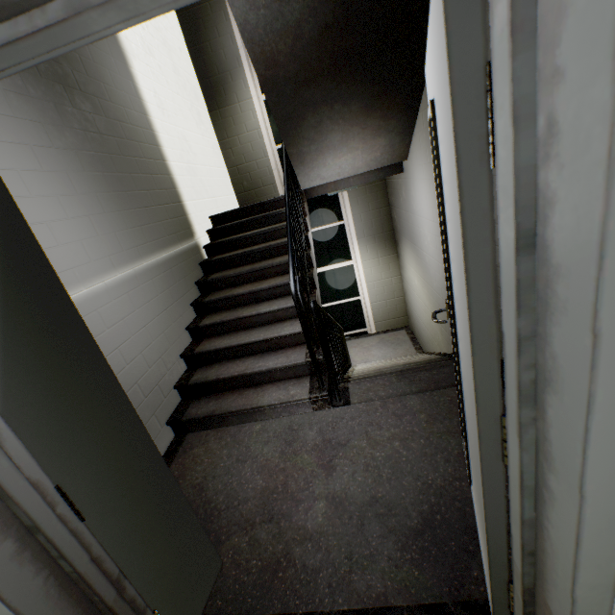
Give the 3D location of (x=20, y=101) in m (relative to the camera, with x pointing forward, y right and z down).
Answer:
(2.08, -1.94, -1.39)

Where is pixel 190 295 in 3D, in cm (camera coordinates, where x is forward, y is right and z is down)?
(370, -141, -14)

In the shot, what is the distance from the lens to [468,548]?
4.87 feet

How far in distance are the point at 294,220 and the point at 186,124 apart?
2.84 metres

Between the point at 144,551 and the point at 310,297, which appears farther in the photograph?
the point at 310,297

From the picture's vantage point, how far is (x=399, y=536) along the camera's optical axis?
1606 millimetres

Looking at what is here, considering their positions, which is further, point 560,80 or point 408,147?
point 408,147

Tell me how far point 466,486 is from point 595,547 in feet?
4.36

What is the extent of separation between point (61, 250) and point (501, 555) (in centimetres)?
287

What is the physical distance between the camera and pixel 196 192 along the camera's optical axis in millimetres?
4504

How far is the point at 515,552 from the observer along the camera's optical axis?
86 centimetres

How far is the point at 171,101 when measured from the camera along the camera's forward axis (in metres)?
4.36

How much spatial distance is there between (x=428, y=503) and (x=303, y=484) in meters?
0.77

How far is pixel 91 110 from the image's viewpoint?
8.96 ft

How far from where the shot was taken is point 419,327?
5984 millimetres

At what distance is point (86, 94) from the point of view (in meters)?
2.70

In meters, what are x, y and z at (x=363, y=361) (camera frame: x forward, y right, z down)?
(6.31, 1.15, 1.11)

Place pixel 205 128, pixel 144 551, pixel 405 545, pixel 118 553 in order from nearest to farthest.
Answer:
pixel 118 553
pixel 144 551
pixel 405 545
pixel 205 128

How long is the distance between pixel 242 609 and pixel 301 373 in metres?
1.65

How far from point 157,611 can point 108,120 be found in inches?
145

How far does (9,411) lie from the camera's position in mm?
927

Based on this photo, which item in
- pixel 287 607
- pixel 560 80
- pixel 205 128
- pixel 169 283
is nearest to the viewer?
pixel 560 80
